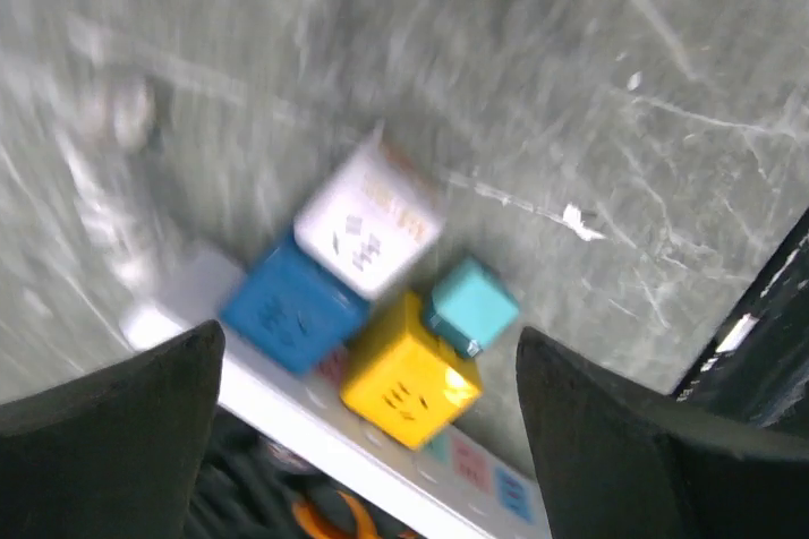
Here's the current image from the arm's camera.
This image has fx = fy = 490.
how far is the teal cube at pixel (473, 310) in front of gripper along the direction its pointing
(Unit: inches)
3 in.

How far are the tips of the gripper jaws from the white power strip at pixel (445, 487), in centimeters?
19 cm.

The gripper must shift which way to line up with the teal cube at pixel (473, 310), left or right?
Right.

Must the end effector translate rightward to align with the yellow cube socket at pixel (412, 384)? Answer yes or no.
Yes.

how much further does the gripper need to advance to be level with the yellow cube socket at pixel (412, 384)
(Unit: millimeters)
45 mm.

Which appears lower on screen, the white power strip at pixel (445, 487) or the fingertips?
The white power strip at pixel (445, 487).

